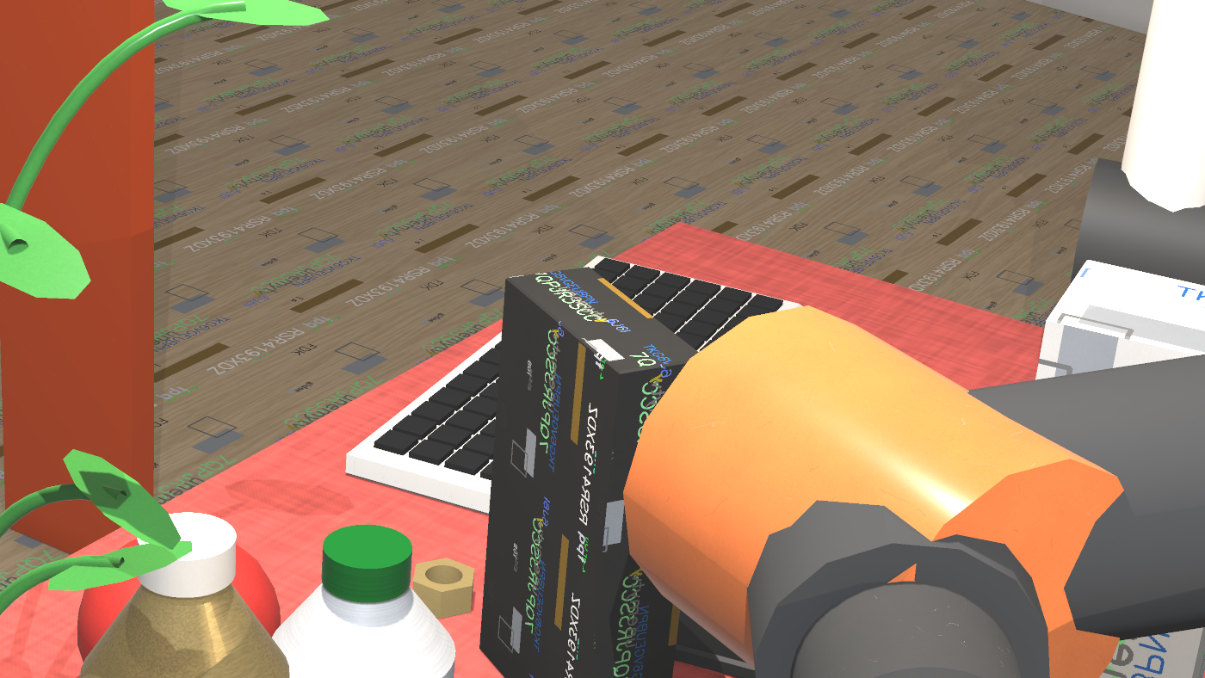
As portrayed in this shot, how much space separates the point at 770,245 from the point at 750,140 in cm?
48.3

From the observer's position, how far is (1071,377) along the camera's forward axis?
2.213 feet

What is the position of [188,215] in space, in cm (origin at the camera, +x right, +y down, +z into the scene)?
(-60.8, -18.1, 327.2)

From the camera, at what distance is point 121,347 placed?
2218mm

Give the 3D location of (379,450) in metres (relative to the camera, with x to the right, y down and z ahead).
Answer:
(-0.107, 0.053, 1.070)

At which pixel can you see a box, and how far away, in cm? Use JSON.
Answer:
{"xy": [573, 483], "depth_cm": 84.3}

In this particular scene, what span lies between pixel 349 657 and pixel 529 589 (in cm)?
16.0

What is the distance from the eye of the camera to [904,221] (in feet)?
11.480

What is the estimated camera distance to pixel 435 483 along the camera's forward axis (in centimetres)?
105.3

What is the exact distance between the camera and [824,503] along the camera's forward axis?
62.9 cm

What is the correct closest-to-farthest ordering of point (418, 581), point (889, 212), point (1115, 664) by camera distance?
point (1115, 664) → point (418, 581) → point (889, 212)

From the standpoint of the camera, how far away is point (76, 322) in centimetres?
224.2

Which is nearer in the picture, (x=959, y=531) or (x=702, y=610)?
(x=959, y=531)

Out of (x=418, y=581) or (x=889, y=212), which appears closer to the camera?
(x=418, y=581)

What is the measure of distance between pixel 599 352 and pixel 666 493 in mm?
145

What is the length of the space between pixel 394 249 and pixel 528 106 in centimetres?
72.3

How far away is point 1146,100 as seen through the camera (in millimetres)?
1023

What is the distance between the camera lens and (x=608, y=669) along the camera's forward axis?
856 millimetres
